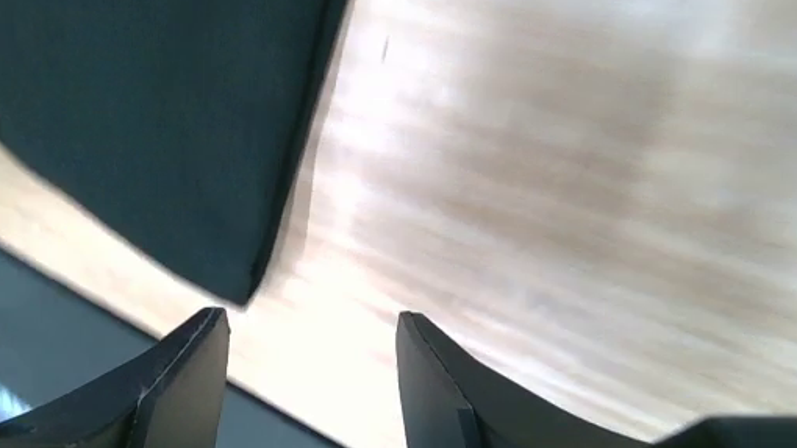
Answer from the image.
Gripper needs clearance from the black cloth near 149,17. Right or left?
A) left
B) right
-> B) right
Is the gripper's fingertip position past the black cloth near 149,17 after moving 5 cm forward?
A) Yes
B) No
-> B) No
